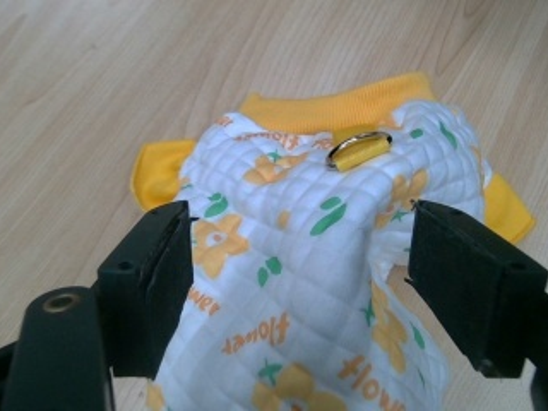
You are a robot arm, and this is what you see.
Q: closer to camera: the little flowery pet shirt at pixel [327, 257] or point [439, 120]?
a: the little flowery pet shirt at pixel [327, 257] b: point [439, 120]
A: a
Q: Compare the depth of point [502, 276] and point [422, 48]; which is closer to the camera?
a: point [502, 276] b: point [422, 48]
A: a
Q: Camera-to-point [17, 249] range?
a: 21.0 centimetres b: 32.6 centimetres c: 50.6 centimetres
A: a
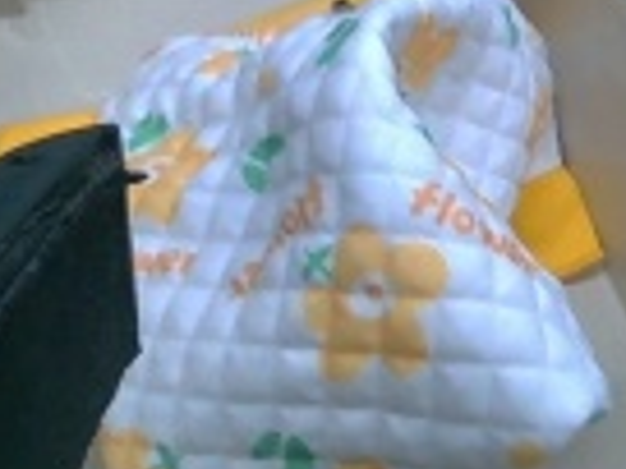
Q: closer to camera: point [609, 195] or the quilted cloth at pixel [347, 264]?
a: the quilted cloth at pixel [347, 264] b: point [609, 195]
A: a
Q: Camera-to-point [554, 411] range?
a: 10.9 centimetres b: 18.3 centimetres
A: b
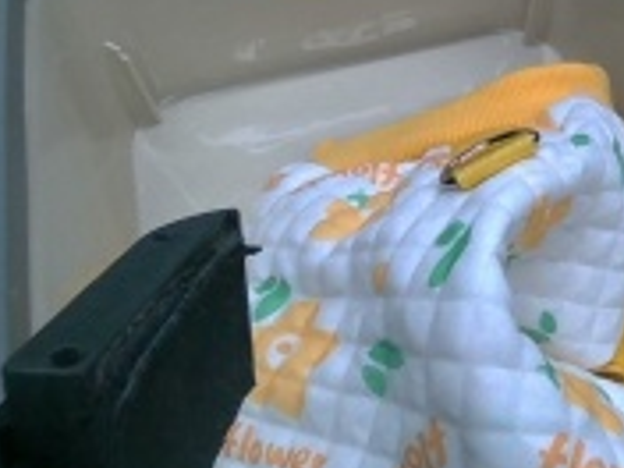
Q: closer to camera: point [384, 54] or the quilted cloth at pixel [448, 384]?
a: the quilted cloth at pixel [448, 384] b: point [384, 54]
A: a
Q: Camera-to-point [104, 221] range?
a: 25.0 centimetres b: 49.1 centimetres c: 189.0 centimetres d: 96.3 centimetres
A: a
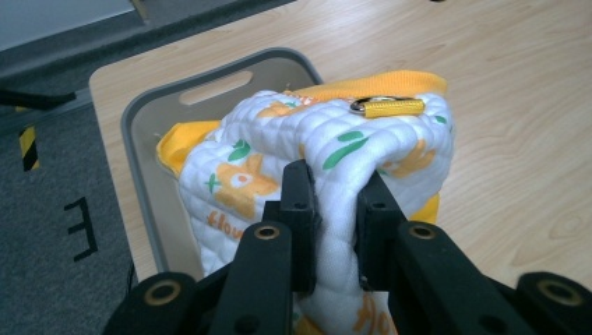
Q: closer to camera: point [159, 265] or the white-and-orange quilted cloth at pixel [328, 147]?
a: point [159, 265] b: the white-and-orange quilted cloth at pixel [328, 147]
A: b
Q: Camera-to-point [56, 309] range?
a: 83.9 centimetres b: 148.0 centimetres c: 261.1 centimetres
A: a
